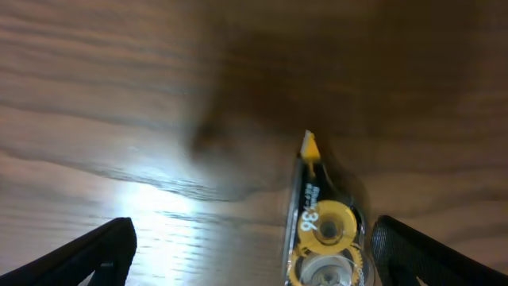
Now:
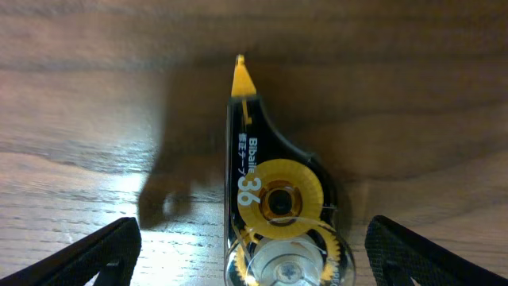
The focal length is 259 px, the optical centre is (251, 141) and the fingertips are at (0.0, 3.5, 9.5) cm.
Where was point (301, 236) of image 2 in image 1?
[339, 253]
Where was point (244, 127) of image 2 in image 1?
[309, 178]
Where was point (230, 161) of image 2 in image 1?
[298, 200]
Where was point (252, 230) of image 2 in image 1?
[305, 247]
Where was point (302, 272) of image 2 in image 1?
[338, 278]
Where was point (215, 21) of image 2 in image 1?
[292, 105]
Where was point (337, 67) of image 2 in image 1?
[368, 140]
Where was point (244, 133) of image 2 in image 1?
[310, 183]
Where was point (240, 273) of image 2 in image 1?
[290, 278]
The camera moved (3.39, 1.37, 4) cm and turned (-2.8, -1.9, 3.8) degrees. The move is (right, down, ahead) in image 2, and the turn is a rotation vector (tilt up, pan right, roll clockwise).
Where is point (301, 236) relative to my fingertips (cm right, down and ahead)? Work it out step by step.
Match in image 1: (339, 253)
Lens distortion: small
With the camera's turn undone = (339, 253) rotated by (2.8, 1.9, -3.8) degrees = (354, 233)
Parallax in x = 354 - 301 = 53 px
Pixels from centre = 354 - 251 = 103 px
Depth = (focal length * move right - pixels from centre * move ahead) / parallax = (259 * 3.39 - 103 * 4) / 53 = (878.01 - 412) / 53 = 466.01 / 53 = 8.8 cm
Right of the camera = (x - centre x) * depth / focal length = (301 - 251) * 8.8 / 259 = 1.7 cm
Down from the camera = (y - centre y) * depth / focal length = (236 - 141) * 8.8 / 259 = 3.2 cm
From the fingertips = (right, down, depth) - fingertips = (1.7, 3.2, 8.8) - (0.0, 3.5, 9.5) = (1.7, -0.3, -0.7) cm
Between the fingers? yes
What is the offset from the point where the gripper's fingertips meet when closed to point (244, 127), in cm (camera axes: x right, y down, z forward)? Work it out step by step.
Match in image 1: (309, 178)
Lens distortion: small
With the camera's turn undone = (309, 178) rotated by (2.8, 1.9, -3.8) degrees = (320, 161)
Parallax in x = 320 - 244 = 76 px
Pixels from centre = 320 - 251 = 69 px
Depth = (focal length * move right - pixels from centre * move ahead) / parallax = (259 * 3.39 - 69 * 4) / 76 = (878.01 - 276) / 76 = 602.01 / 76 = 7.9 cm
Right of the camera = (x - centre x) * depth / focal length = (244 - 251) * 7.9 / 259 = -0.2 cm
Down from the camera = (y - centre y) * depth / focal length = (127 - 141) * 7.9 / 259 = -0.4 cm
From the fingertips = (right, down, depth) - fingertips = (-0.2, -0.4, 7.9) - (0.0, 3.5, 9.5) = (-0.2, -3.9, -1.6) cm
Between the fingers? no
